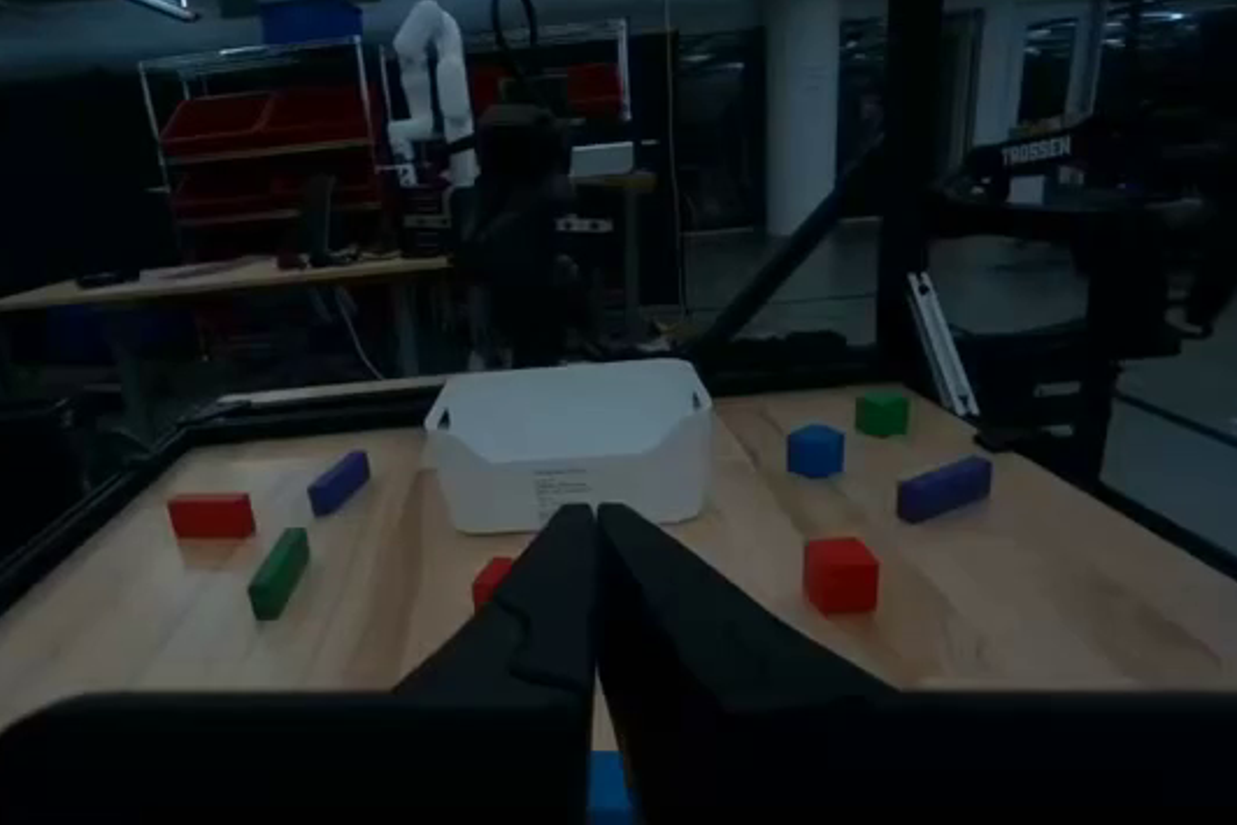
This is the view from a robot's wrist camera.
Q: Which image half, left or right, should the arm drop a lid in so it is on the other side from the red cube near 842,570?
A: left
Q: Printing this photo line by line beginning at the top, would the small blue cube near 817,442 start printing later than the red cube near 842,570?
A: no
